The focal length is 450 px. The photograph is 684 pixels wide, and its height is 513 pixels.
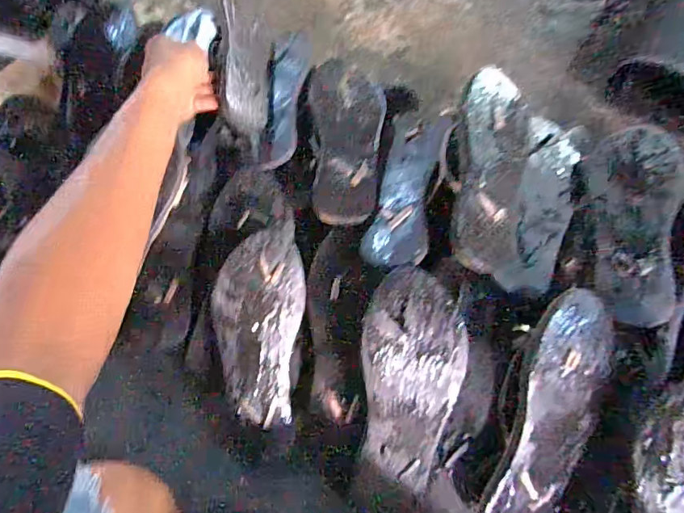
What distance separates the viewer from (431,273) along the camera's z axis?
0.455 meters

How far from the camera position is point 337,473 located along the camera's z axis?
1.574 ft

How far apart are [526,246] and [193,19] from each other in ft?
1.746

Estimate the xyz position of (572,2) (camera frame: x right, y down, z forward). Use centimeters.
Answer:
(45.4, -50.9, 92.4)

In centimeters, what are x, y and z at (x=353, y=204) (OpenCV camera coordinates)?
(1.0, -6.1, 52.0)

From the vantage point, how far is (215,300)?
46.5cm

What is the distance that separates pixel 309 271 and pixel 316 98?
225mm

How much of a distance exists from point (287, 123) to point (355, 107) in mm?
88

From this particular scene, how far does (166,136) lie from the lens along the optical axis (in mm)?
378

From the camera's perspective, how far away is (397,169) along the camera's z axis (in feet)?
1.778

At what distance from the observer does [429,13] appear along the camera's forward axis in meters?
0.898

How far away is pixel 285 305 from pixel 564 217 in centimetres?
32.2

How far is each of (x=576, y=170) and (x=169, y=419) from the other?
0.526 m

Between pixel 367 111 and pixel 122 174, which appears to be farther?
pixel 367 111

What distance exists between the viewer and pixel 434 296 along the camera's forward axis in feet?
1.461

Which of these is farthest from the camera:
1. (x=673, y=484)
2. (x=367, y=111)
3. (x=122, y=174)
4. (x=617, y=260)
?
(x=367, y=111)

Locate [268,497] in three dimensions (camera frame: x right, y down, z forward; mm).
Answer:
(-76, 239, 460)

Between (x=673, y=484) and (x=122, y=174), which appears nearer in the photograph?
(x=122, y=174)

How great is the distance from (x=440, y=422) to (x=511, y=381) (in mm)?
79

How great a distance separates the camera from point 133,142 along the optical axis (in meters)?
0.338

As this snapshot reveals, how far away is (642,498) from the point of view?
1.435 ft

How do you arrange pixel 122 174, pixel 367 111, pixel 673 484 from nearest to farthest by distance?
pixel 122 174, pixel 673 484, pixel 367 111

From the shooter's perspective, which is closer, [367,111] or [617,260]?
[617,260]
